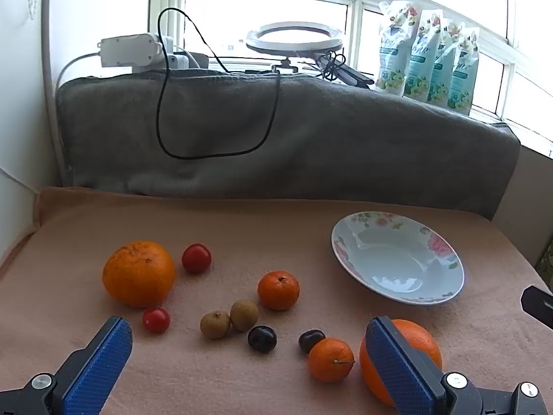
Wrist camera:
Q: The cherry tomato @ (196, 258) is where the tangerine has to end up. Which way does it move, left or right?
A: left
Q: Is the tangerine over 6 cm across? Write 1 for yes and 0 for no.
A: 0
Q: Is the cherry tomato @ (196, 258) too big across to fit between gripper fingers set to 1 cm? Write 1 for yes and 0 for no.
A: 1
